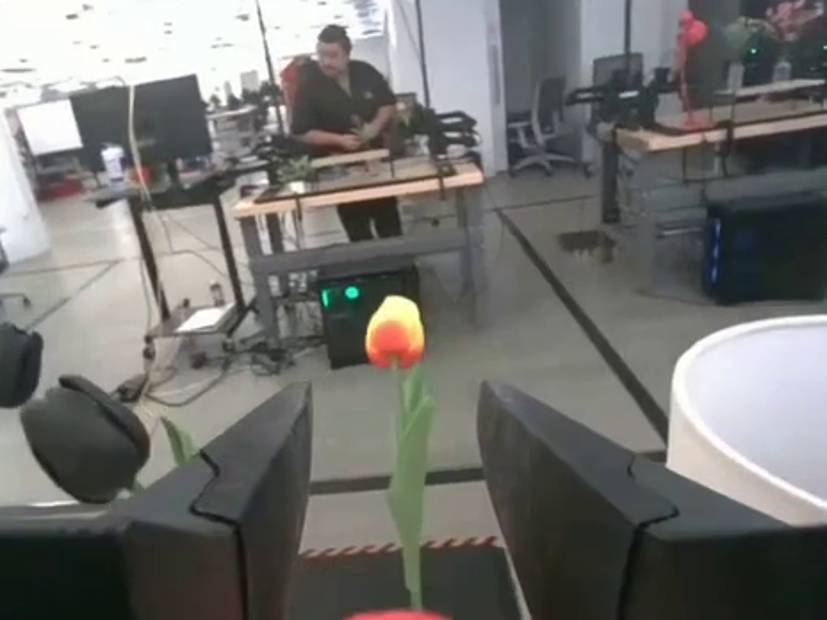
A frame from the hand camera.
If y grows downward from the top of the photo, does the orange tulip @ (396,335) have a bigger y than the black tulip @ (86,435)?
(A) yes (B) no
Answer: B
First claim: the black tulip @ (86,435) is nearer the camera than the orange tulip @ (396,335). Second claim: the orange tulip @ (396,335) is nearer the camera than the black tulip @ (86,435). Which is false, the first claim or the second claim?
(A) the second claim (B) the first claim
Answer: A
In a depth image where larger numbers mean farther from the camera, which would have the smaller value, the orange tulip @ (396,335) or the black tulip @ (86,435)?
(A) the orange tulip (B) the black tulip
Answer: B
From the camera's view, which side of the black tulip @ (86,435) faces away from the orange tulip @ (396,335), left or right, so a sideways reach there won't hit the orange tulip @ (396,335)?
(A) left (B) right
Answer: A
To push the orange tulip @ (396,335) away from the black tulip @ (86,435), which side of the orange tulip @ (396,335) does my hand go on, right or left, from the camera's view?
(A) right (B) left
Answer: B
